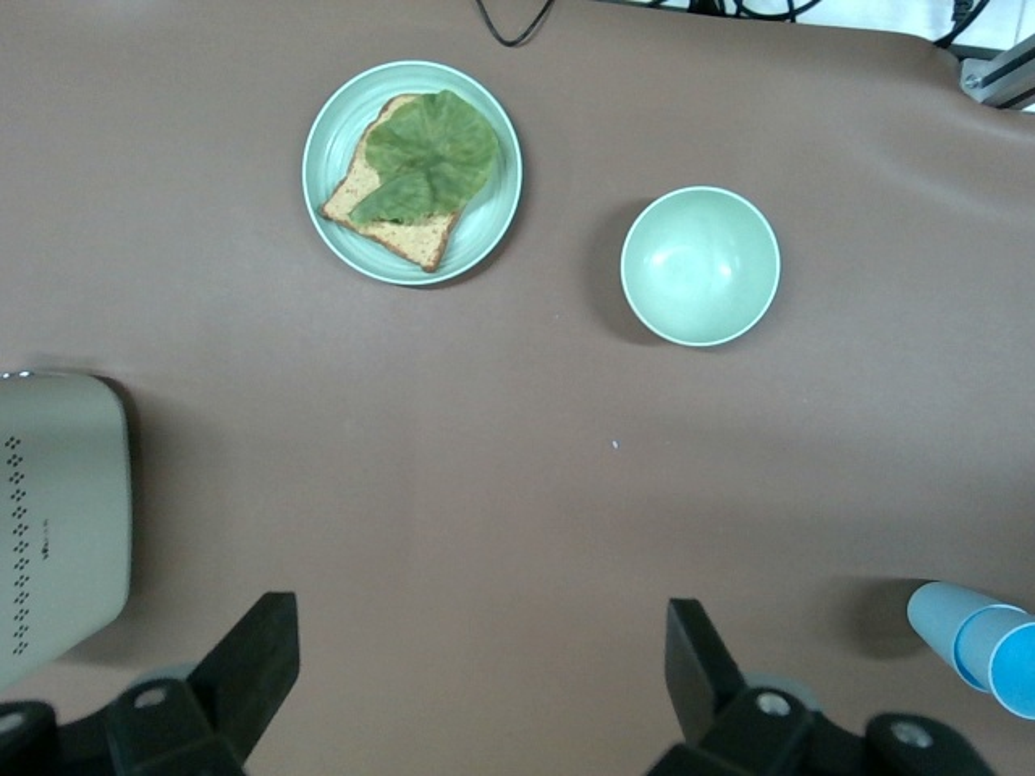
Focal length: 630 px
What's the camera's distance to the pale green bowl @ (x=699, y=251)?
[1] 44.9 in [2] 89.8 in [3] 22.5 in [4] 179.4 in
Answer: 3
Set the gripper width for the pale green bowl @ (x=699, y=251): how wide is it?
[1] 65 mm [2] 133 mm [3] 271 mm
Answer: 2
